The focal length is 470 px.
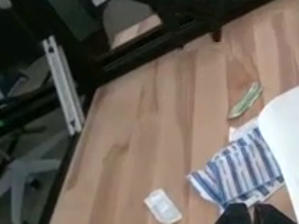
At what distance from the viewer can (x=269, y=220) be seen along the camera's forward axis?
0.302 feet

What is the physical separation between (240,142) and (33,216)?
2119mm

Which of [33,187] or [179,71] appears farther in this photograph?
[33,187]

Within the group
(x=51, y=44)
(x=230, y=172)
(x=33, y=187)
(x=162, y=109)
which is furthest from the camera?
(x=33, y=187)

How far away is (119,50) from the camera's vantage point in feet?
2.644

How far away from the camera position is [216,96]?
0.557 metres

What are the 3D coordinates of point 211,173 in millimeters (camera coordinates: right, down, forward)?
(60, 59, 444)

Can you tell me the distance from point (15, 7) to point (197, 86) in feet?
0.980

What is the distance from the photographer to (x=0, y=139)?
0.904 metres

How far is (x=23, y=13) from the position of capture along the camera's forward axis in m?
0.722

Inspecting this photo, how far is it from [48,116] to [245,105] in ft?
1.365

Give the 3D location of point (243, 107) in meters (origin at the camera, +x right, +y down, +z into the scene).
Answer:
(0.102, -0.005, 0.502)

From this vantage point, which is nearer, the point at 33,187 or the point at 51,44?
the point at 51,44

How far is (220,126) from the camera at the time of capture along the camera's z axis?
502 millimetres

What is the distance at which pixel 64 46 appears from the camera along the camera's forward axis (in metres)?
0.753

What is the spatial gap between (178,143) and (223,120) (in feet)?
0.188

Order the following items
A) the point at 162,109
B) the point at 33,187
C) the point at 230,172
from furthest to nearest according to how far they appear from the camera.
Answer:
the point at 33,187 > the point at 162,109 > the point at 230,172

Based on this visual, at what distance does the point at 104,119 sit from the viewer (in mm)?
683

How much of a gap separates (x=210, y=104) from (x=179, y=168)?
10.0 centimetres

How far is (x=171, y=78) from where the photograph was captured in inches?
25.95

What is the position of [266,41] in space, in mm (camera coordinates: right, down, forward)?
(149, -90, 589)

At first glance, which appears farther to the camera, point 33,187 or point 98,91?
point 33,187

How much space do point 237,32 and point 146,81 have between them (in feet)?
0.493
